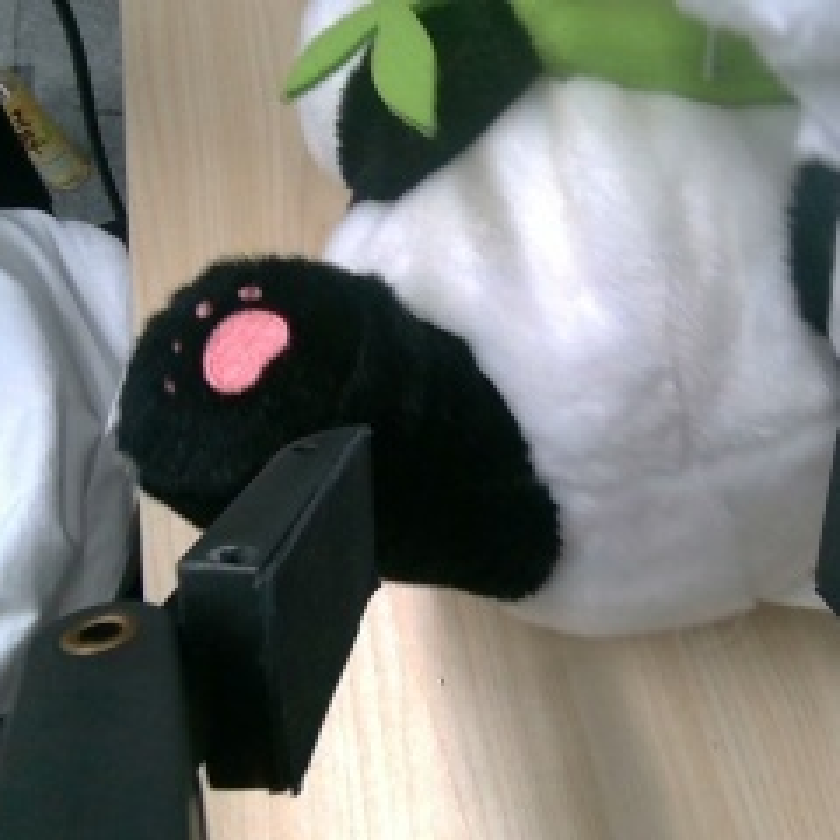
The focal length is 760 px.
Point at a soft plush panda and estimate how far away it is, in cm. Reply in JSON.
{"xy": [554, 316], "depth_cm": 12.0}
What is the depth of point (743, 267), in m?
0.12
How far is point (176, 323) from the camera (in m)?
0.11
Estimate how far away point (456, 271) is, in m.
0.12
